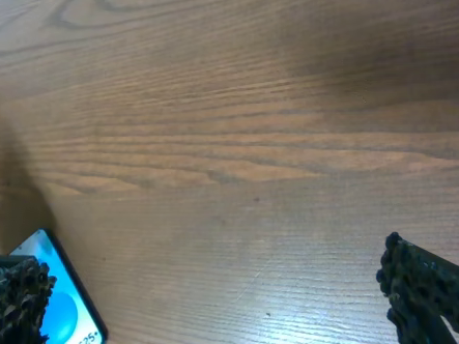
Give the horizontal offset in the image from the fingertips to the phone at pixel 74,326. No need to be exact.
left by 5 inches
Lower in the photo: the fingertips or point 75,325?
point 75,325
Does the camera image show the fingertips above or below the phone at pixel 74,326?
above
